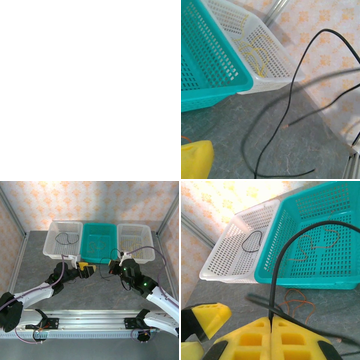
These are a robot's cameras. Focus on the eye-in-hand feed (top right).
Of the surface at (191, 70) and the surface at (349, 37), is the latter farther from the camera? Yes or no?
yes
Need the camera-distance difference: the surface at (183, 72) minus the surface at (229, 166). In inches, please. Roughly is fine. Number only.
3
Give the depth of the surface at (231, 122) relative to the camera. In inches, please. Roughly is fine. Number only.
14
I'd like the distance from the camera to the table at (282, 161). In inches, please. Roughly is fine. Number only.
15
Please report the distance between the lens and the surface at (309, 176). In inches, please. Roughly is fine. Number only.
16
